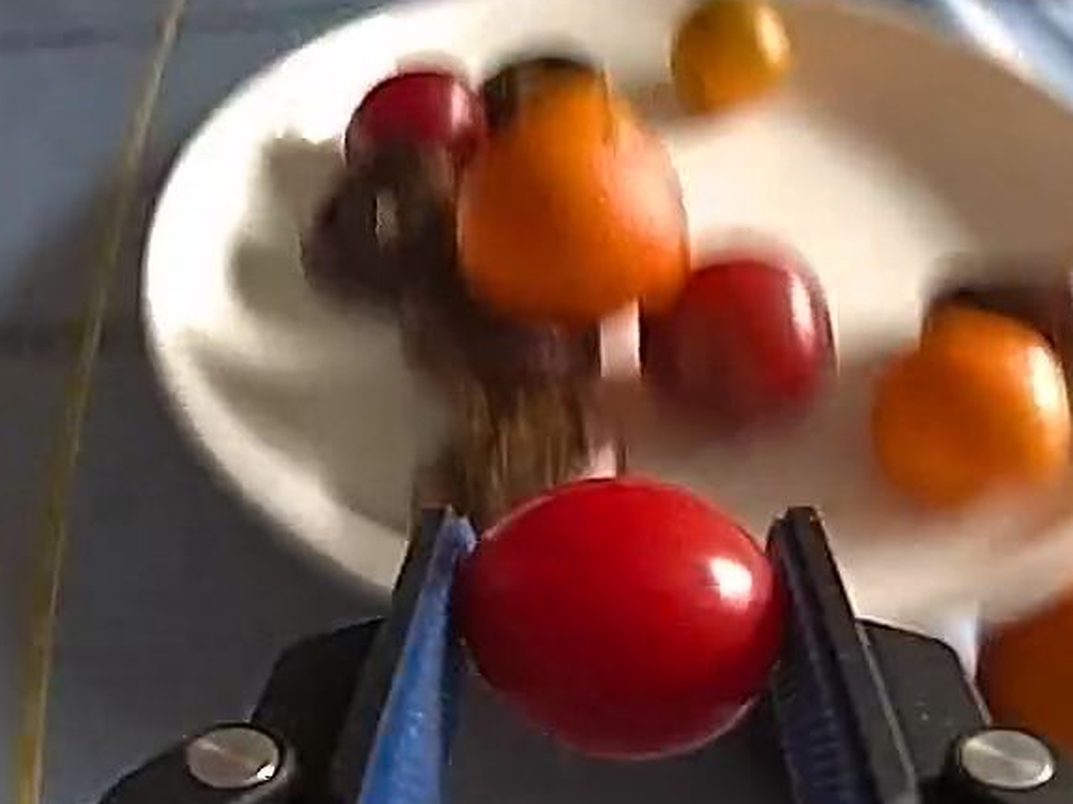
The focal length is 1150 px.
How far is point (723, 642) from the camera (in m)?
0.102
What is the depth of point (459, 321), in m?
0.227
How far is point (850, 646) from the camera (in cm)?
9.1
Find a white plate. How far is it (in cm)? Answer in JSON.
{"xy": [905, 157], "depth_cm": 33.8}
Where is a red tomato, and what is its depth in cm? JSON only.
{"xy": [614, 612], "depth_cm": 10.1}
